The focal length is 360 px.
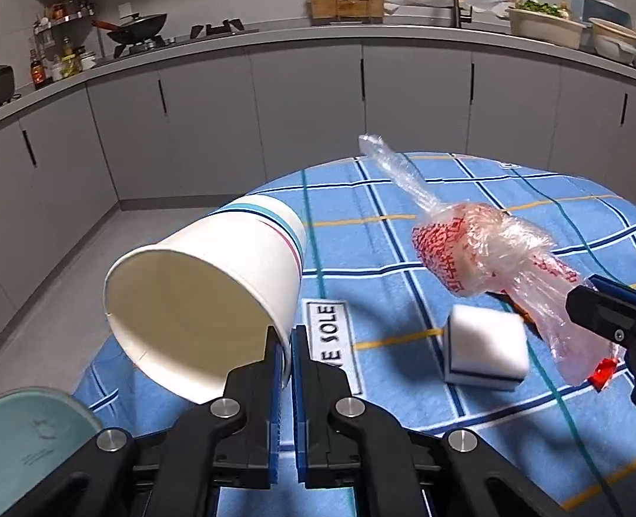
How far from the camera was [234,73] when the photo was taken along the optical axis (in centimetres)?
126.7

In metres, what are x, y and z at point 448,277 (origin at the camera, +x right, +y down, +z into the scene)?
(0.068, 0.010, 0.180)

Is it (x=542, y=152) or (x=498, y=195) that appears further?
(x=542, y=152)

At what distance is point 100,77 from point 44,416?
159.3 cm

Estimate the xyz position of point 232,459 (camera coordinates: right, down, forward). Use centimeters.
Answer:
(-1.7, 4.2, 6.5)

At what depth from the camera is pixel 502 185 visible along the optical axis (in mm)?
444

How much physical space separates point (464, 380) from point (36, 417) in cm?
36.7

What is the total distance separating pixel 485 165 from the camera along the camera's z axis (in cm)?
49.5

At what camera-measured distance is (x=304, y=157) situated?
1472 mm

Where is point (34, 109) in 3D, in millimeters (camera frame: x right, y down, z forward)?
(-1103, -588, 1017)

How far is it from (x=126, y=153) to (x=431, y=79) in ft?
4.581

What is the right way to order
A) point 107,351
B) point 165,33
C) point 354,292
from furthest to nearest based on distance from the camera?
point 165,33 → point 107,351 → point 354,292

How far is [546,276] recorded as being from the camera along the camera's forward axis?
0.153m

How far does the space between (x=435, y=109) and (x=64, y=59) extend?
1.783 m

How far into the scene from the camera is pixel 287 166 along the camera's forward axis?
4.945 feet

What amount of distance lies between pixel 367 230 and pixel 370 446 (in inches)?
12.45

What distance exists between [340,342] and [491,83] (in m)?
1.365

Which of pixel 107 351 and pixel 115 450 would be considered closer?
pixel 115 450

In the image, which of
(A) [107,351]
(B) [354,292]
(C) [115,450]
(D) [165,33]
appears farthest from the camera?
(D) [165,33]

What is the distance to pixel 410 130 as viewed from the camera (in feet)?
4.451

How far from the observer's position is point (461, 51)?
113.4 centimetres

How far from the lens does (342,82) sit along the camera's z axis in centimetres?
126.5

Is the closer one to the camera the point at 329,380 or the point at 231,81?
the point at 329,380
